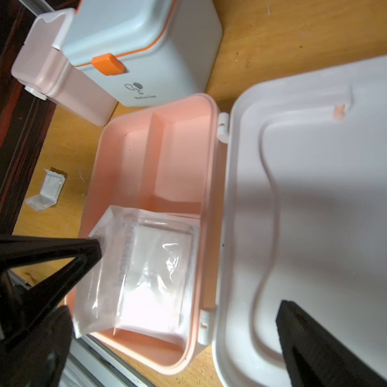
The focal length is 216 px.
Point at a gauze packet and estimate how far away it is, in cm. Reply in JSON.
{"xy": [146, 274], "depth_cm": 17.6}
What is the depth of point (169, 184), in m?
0.224
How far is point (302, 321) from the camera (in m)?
0.084
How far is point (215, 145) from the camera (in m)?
0.180
